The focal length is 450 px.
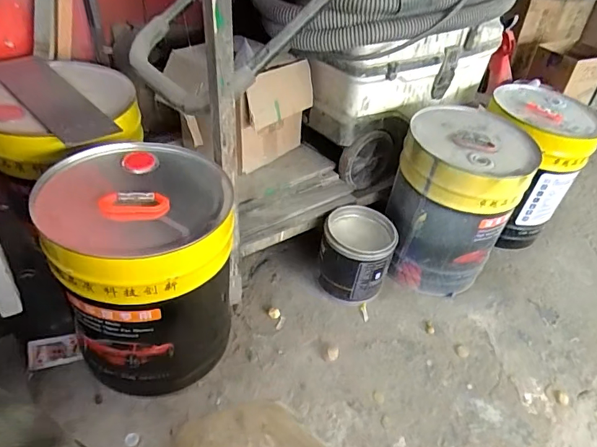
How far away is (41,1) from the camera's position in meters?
0.867

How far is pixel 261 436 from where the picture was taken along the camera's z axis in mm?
484

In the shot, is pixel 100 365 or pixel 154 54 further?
pixel 154 54

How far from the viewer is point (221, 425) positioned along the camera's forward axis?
21.09 inches

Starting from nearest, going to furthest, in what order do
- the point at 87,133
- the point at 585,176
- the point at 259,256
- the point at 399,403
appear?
1. the point at 87,133
2. the point at 399,403
3. the point at 259,256
4. the point at 585,176

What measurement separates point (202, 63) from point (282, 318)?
521 mm

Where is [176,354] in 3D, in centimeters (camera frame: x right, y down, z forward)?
(-19.0, 20.6, 71.3)

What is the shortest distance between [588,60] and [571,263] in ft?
2.210

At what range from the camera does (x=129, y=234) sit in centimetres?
60.6

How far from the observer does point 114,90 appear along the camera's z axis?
0.801m

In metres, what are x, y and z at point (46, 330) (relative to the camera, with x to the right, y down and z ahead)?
(-0.463, 0.199, 0.853)

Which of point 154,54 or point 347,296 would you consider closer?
point 347,296

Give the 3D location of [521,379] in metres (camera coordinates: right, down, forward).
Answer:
(0.449, 0.315, 0.877)

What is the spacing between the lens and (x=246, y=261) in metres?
1.045

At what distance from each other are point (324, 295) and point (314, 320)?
7.2 cm

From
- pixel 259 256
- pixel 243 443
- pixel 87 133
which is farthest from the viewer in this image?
pixel 259 256

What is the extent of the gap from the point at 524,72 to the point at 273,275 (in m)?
1.249

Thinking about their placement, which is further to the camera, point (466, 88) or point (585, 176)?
point (585, 176)

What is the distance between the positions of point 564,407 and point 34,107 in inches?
43.09

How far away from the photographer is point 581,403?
0.859 metres

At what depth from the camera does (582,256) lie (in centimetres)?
117.3

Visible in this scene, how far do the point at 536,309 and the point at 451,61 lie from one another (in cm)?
59.3

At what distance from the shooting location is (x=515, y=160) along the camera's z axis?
32.26 inches
